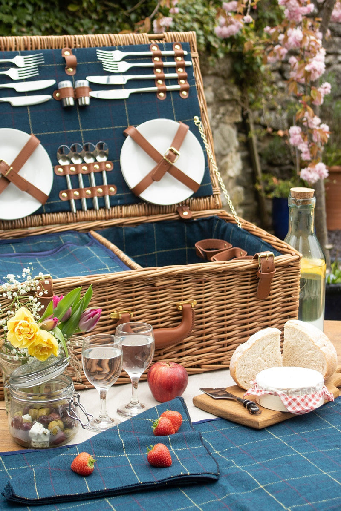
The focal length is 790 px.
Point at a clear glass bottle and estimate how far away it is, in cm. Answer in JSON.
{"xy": [309, 255], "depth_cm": 148.3}
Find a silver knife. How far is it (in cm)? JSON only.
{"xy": [125, 92], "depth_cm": 173.3}
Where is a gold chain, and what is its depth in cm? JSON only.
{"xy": [216, 169], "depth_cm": 172.0}
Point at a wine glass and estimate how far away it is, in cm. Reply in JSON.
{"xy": [102, 372], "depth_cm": 117.4}
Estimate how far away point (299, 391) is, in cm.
121.4
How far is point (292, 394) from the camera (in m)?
1.216
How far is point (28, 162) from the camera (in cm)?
167.0
